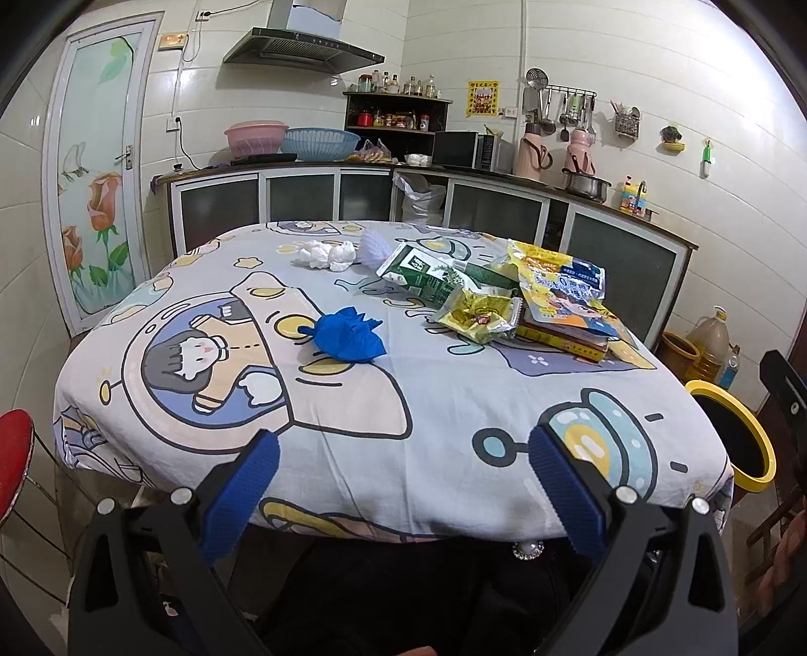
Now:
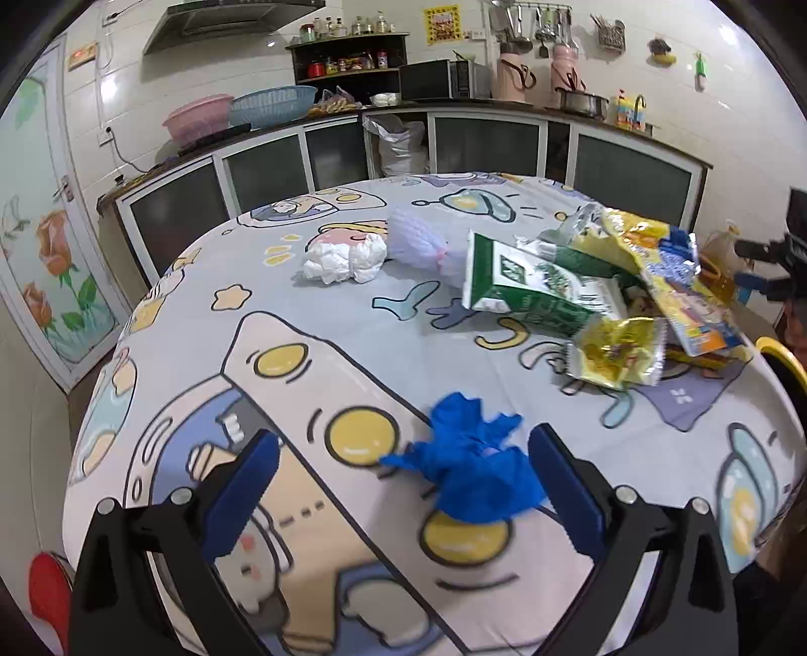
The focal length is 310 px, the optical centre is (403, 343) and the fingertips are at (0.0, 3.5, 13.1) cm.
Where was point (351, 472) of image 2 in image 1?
[282, 338]
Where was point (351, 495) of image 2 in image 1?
[276, 346]
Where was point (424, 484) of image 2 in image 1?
[317, 349]
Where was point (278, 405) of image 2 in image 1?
[256, 306]
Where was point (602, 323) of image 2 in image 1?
[464, 293]
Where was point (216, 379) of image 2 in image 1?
[225, 293]
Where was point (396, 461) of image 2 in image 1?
[306, 334]
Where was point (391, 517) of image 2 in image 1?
[291, 357]
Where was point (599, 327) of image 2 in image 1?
[461, 296]
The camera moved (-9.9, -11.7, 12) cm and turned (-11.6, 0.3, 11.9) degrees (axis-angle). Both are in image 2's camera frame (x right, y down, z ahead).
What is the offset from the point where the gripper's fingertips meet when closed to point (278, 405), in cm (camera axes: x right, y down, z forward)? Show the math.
Match in image 1: (256, 306)
Lens distortion: small
Corrected for the turn = (256, 306) rotated by (11.6, -0.3, -11.9) degrees = (237, 273)
Disparity in y = 273 - 405 = -132 px
Pixels from centre = 273 - 343 = -70 px
Depth = (focal length * move down - pixels from centre * move ahead) / disparity = (310 * (-11.7) - (-70) * 12) / (-132) = (-3627 - (-840)) / (-132) = -2787 / (-132) = 21.1 cm
Right of the camera ~ -9.1 cm
Down from the camera ~ 4.5 cm
From the fingertips = (right, down, depth) - fingertips = (-9.1, 4.5, 21.1) - (0.0, 3.5, 13.1) = (-9.1, 1.0, 8.0) cm
Between the fingers? no
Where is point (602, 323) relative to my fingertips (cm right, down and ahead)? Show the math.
Match in image 1: (464, 293)
Lens distortion: too large to triangulate
Depth ~ 19.2 cm
Right of the camera ~ 14.5 cm
Down from the camera ~ -1.5 cm
From the fingertips = (right, down, depth) - fingertips = (14.5, -1.5, 19.2) - (0.0, 3.5, 13.1) = (14.5, -5.0, 6.1) cm
Between the fingers? no
